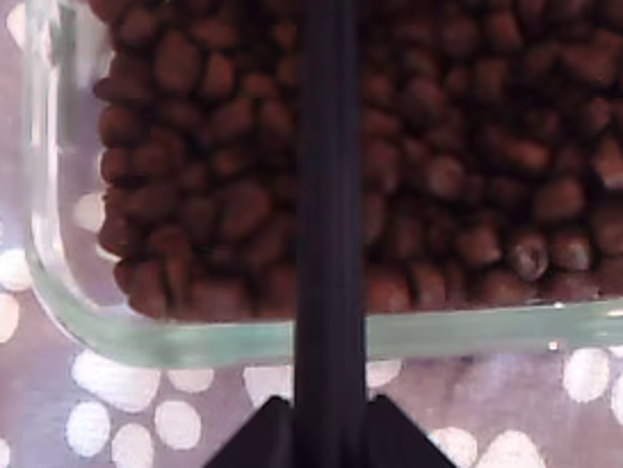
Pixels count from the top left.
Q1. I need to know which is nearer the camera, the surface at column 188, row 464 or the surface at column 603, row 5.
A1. Measured from the camera, the closer of the surface at column 188, row 464 and the surface at column 603, row 5 is the surface at column 603, row 5.

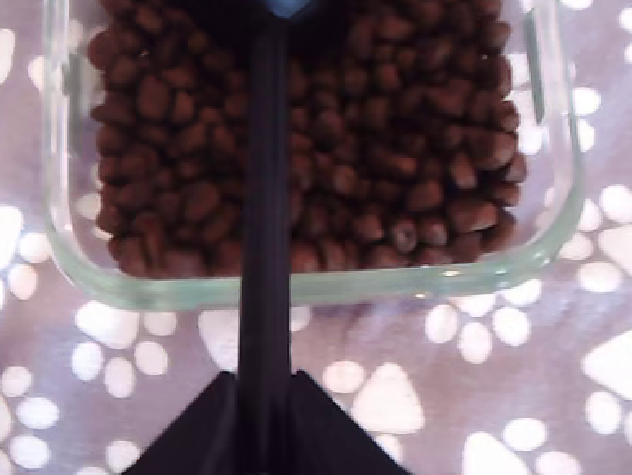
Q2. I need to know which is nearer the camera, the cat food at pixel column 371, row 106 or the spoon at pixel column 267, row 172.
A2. Measured from the camera, the closer of the cat food at pixel column 371, row 106 and the spoon at pixel column 267, row 172 is the spoon.

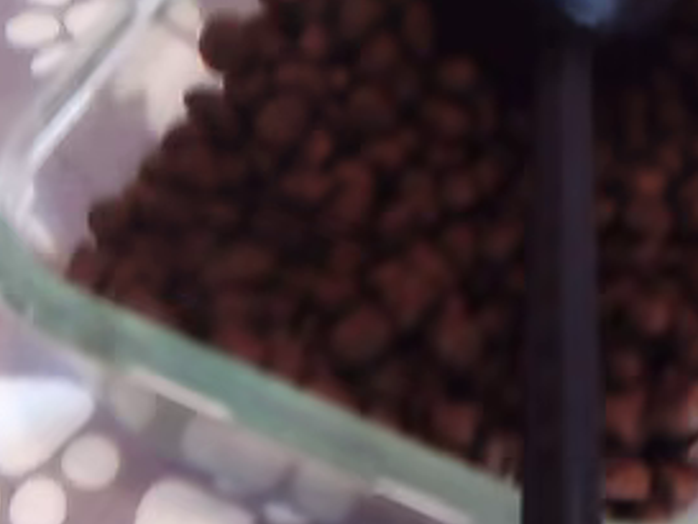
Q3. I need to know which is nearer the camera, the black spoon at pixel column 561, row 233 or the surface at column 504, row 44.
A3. Measured from the camera, the closer of the black spoon at pixel column 561, row 233 and the surface at column 504, row 44 is the black spoon at pixel column 561, row 233.

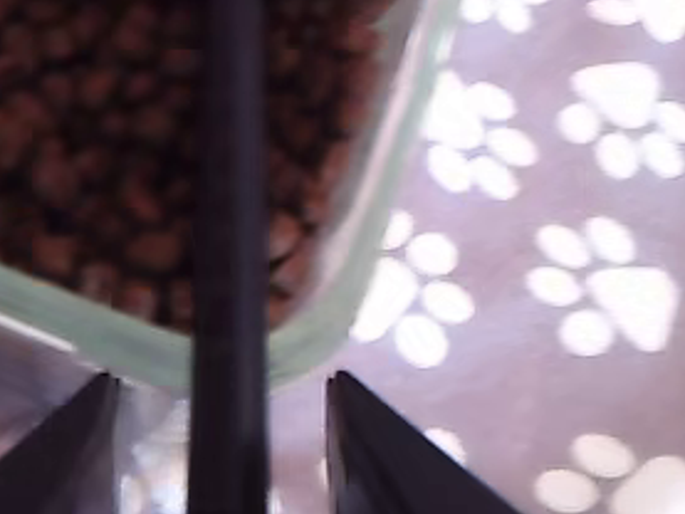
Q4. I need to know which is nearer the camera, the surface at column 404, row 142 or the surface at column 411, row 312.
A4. Measured from the camera, the closer of the surface at column 404, row 142 and the surface at column 411, row 312 is the surface at column 404, row 142.

